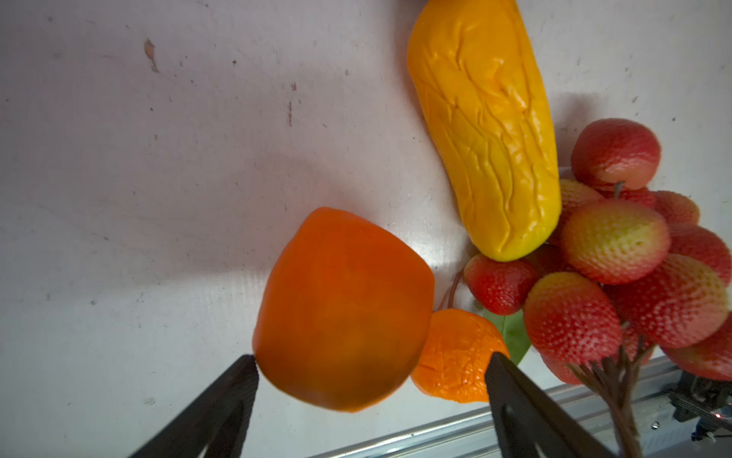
Prompt: Is the surface at column 440, row 53 further back in the scene than the smaller orange at pixel column 455, row 357? Yes or no?
Response: no

Prompt: If I'm looking through this camera, how far away is the yellow-orange elongated fruit at pixel column 487, row 131? Say it as you would aloud.
Response: eleven centimetres

Prompt: So how far away from us is the surface at column 609, row 279 in this picture? Say it as you would aloud.
Response: eleven centimetres

Prompt: Depth-wise, the surface at column 221, row 16 or the surface at column 547, row 47: which comes first?
Response: the surface at column 221, row 16

Prompt: What distance separates the surface at column 226, row 31 from the camera? Say it as you would aloud.
Response: eleven centimetres

